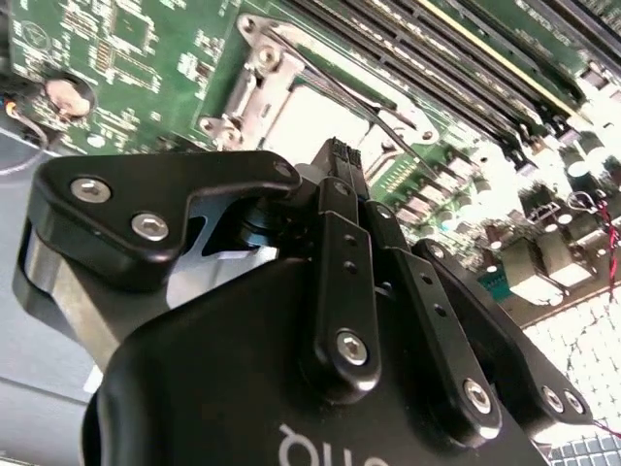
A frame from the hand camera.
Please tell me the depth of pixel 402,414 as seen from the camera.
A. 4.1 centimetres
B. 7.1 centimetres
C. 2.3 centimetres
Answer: B
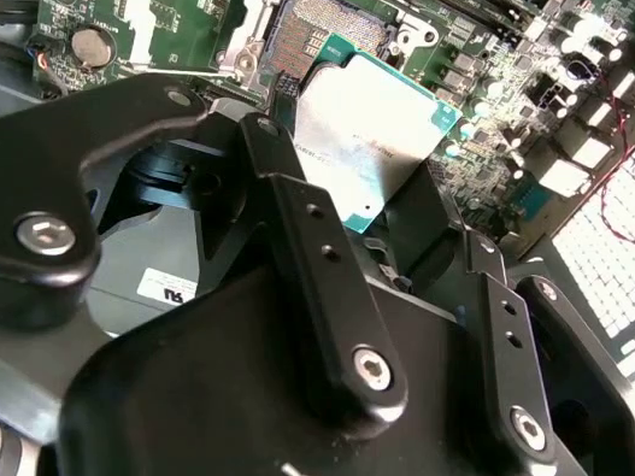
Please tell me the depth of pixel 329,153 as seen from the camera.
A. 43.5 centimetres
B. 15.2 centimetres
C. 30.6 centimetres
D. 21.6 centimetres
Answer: B
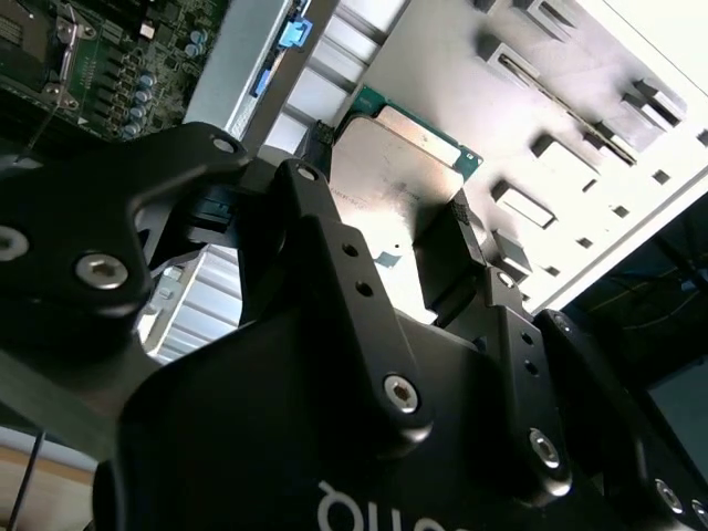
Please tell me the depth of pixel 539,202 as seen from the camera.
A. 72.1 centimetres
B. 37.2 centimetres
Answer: B
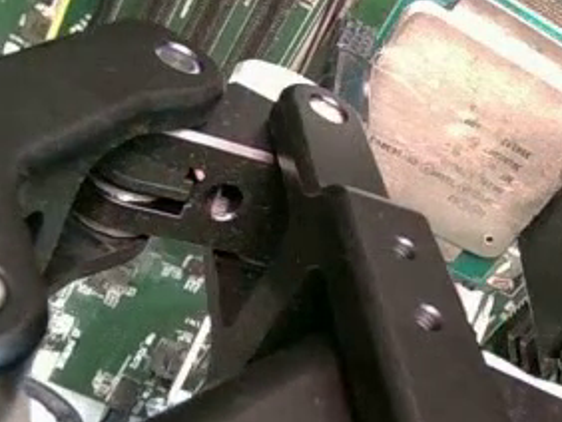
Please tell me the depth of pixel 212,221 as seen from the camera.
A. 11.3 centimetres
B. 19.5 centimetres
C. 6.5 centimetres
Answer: A
